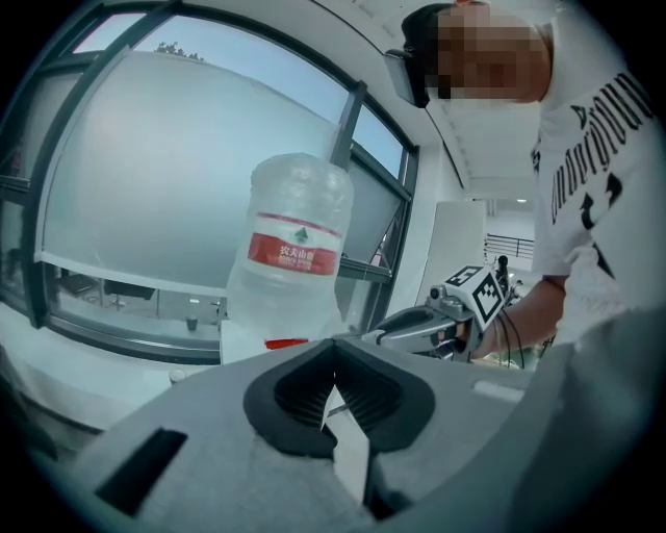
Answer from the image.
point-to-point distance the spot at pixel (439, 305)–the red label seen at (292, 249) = 27 cm.
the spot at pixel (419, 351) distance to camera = 17 cm.
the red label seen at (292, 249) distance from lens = 29 cm.
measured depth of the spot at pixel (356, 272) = 115 cm.
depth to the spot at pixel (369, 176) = 115 cm.
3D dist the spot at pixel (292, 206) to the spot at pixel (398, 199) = 146 cm.
